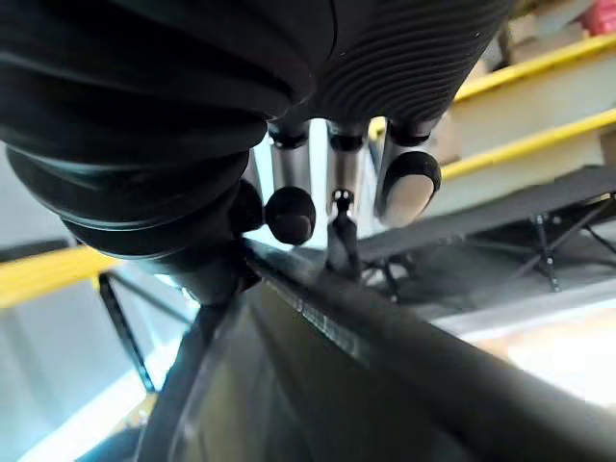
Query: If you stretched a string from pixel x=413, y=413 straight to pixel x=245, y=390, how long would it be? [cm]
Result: 7.8
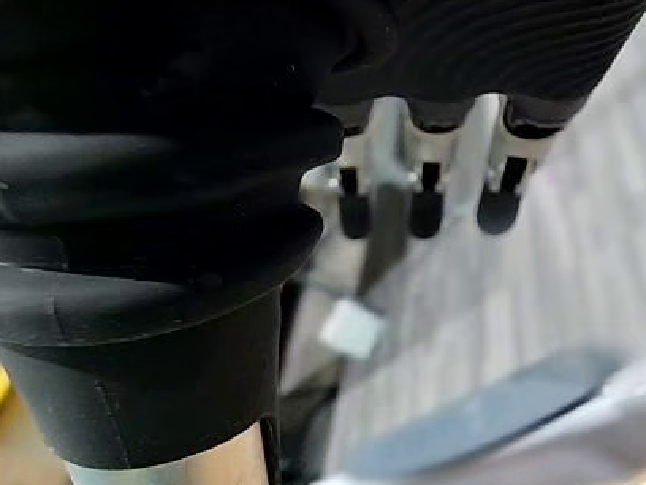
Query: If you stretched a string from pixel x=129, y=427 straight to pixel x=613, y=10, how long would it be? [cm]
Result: 10.0
